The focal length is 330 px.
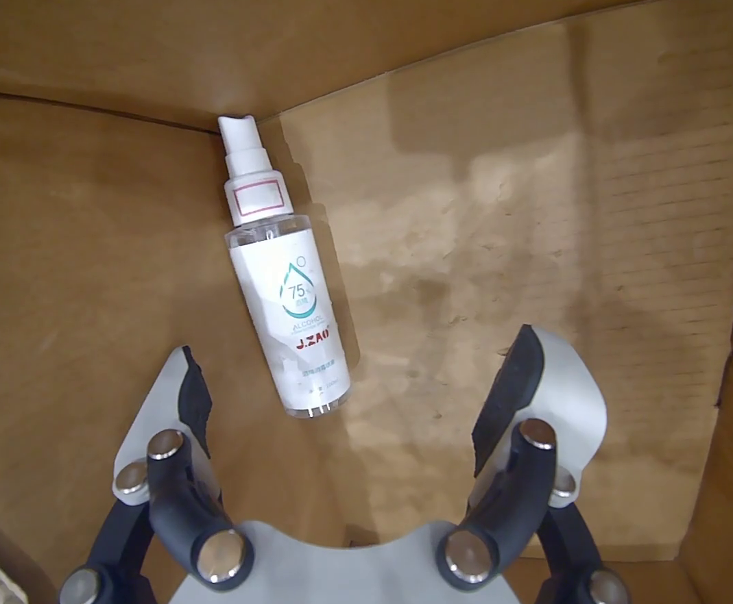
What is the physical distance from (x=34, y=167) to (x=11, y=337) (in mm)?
50

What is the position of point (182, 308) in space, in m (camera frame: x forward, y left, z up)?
(0.137, 0.077, -0.004)

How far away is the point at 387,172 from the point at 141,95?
0.321ft

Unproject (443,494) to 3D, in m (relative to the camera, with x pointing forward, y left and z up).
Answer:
(0.206, -0.049, -0.124)

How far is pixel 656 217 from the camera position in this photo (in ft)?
0.43

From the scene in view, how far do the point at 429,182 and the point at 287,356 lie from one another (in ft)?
0.35

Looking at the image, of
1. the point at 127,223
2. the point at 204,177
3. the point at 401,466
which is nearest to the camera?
the point at 127,223

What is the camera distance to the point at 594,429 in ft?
0.26

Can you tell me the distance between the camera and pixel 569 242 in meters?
0.14

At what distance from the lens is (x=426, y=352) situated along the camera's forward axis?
179mm

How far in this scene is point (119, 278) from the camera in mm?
115

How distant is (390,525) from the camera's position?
22.8 cm

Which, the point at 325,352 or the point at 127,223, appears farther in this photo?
the point at 325,352

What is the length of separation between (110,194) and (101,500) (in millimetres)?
102

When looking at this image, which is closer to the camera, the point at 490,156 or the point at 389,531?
the point at 490,156

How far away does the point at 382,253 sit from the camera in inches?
6.63

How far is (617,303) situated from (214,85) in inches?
7.38

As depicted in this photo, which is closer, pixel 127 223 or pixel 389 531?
pixel 127 223

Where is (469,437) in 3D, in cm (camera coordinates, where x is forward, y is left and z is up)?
(18.8, -5.8, -7.9)

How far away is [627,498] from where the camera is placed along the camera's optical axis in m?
0.18

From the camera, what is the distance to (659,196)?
0.13 m

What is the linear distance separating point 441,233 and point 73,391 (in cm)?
15.0

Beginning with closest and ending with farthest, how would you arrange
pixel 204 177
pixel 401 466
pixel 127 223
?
pixel 127 223 → pixel 204 177 → pixel 401 466
